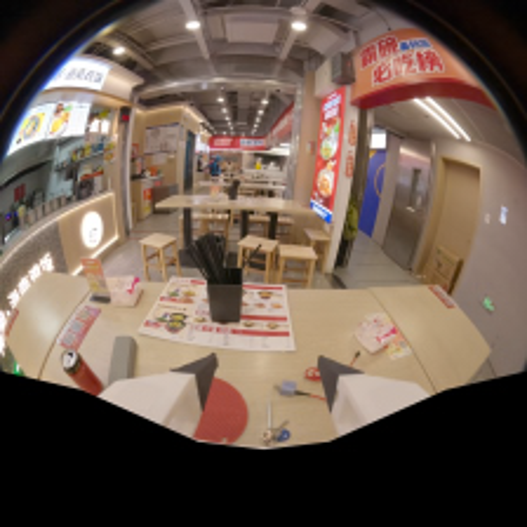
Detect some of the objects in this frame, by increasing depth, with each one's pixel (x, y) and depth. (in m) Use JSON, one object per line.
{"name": "keys", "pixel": [271, 434], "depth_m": 0.273}
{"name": "red round mat", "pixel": [224, 419], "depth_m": 0.296}
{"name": "paper menu placemat", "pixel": [182, 311], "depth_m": 0.557}
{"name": "wooden stool", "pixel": [285, 252], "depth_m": 1.753}
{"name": "wooden stool", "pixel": [156, 241], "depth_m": 1.802}
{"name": "red illuminated sign", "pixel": [330, 137], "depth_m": 1.965}
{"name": "wooden stool", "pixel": [318, 241], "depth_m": 2.449}
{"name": "wooden stool", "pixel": [283, 234], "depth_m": 2.984}
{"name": "red illuminated sign", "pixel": [217, 142], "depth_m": 5.755}

